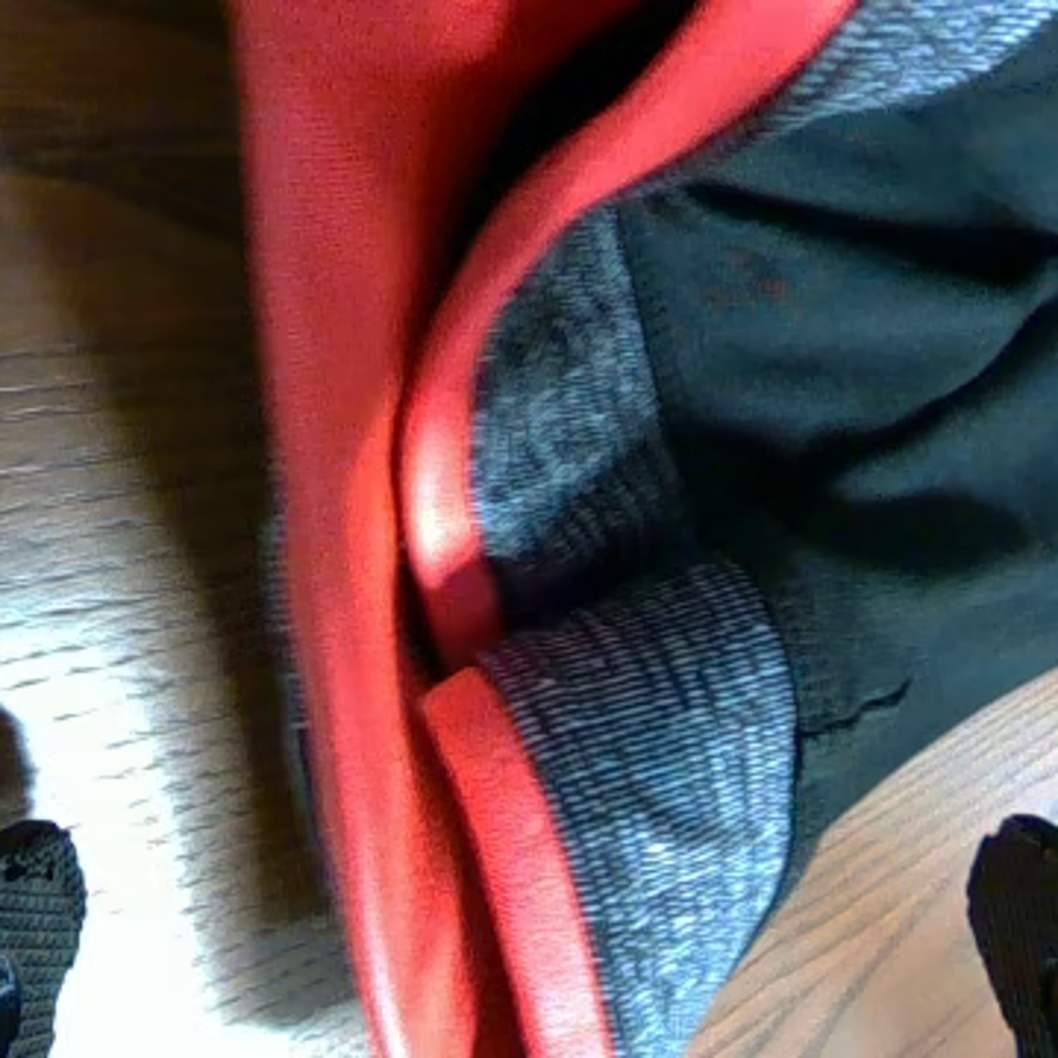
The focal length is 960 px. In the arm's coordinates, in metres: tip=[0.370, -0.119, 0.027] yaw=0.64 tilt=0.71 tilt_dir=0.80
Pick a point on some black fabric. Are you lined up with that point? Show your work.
Black fabric: pixel (1041, 307)
Where the gripper would land if lowered straight down: (505, 856)
Offset right in the picture ≈ 0.139 m
Offset up in the picture ≈ 0.044 m
Picture right, in the arm's axes = (cos(yaw), sin(yaw)) = (cos(0.64), sin(0.64)) = (0.802, 0.597)
Picture up, in the arm's axes = (-sin(yaw), cos(yaw)) = (-0.597, 0.802)
Move = offset right × picture right + offset up × picture up = 0.139 × (0.802, 0.597) + 0.044 × (-0.597, 0.802) = (0.085, 0.118) m
New position = tip + move = (0.370, -0.119) + (0.085, 0.118) = (0.455, -0.001) m
Length of the move = √(0.085² + 0.118²) = 0.145 m
Lined up (within 0.02 m)? 0.145 ≥ 0.02, so no
